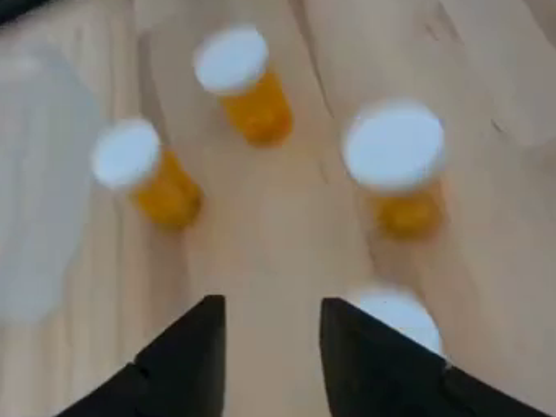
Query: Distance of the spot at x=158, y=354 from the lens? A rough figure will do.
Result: 8 centimeters
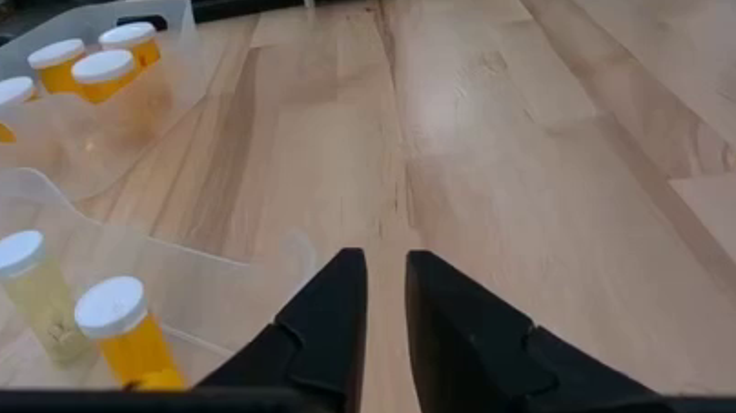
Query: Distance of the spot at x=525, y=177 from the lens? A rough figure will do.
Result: 35 centimeters
